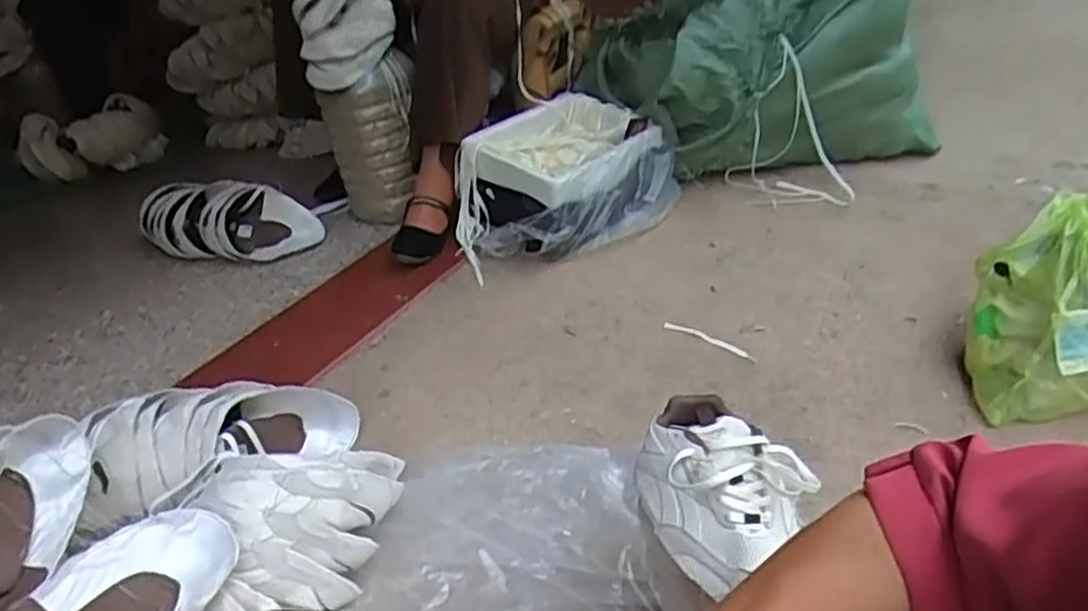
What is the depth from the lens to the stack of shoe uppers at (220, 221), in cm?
157.0
